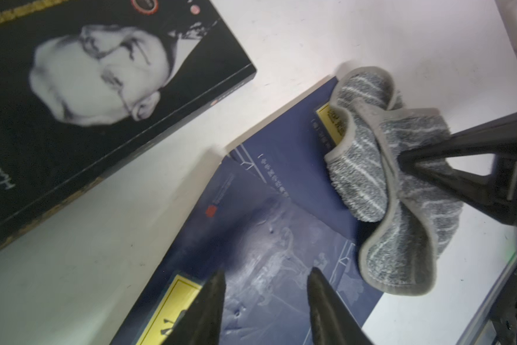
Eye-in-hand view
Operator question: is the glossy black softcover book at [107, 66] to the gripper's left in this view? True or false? true
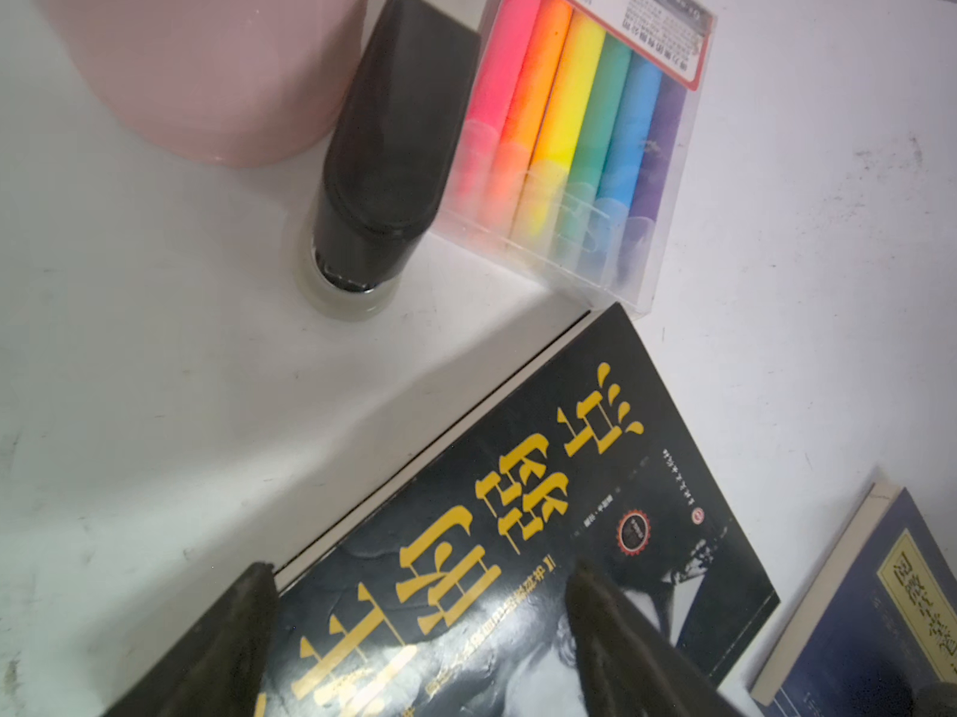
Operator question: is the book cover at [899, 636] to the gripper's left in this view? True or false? false
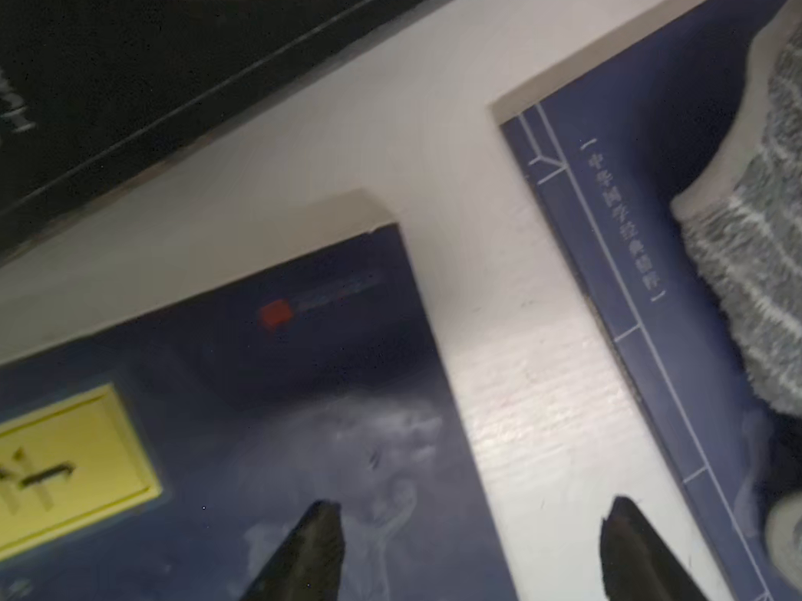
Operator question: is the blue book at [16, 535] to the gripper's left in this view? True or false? true
